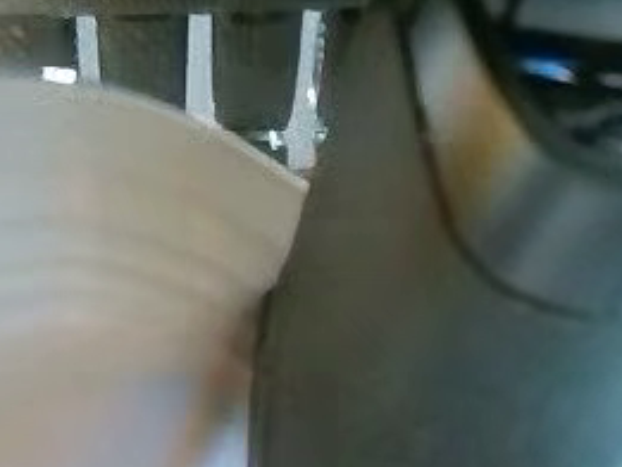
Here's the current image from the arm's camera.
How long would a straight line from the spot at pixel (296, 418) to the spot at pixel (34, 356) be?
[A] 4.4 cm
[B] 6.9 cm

B

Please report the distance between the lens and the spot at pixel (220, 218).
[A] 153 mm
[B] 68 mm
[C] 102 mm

C

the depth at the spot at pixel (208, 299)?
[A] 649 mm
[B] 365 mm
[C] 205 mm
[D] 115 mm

D

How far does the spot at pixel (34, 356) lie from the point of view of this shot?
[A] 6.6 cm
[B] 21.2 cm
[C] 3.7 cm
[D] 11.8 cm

D

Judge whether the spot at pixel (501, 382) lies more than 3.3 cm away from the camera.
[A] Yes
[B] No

A

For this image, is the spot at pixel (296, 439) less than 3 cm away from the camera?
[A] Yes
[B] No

B

